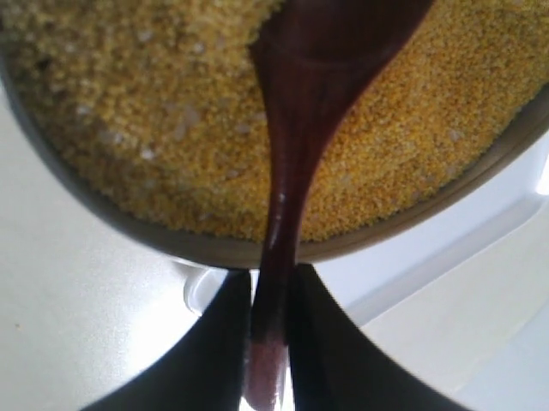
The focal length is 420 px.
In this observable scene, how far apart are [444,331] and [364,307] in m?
0.225

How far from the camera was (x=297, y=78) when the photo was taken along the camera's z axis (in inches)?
3.69

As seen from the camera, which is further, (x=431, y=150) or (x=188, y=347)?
(x=431, y=150)

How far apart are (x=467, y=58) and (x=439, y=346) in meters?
0.515

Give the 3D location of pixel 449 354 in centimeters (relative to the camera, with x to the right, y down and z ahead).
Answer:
(25.3, 23.8, 60.7)

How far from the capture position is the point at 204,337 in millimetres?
80

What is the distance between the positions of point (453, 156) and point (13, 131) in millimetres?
140

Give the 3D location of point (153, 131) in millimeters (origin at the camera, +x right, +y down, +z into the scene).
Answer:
(-24, -12, 87)

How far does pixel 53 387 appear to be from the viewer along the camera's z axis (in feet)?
0.777

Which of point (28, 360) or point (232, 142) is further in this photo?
point (28, 360)

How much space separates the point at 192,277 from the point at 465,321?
42.7 centimetres

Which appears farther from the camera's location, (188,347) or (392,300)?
(392,300)

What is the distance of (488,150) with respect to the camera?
13.7 cm

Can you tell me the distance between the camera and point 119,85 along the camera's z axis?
0.258 ft

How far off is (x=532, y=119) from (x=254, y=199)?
0.090m

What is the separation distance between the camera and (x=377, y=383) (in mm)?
66

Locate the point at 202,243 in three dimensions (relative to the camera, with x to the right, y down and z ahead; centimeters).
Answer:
(-1.8, 1.5, 11.2)

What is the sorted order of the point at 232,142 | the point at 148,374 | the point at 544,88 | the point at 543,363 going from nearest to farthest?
the point at 148,374 → the point at 232,142 → the point at 544,88 → the point at 543,363

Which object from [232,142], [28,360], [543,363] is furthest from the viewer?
[543,363]

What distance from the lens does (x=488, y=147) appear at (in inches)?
5.39

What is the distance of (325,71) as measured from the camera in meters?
0.095

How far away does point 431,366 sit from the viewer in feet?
1.980

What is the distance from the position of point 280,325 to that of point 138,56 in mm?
72
